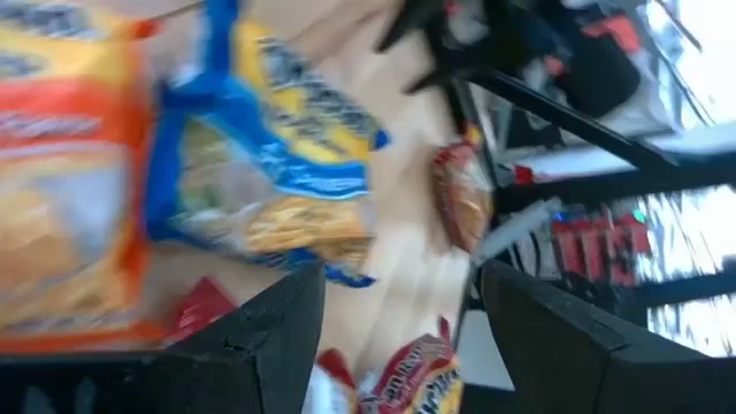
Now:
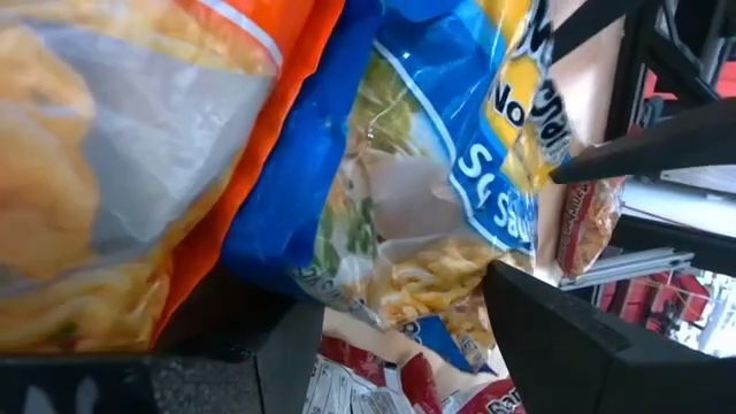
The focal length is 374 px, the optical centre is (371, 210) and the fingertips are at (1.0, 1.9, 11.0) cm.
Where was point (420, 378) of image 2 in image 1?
[339, 369]
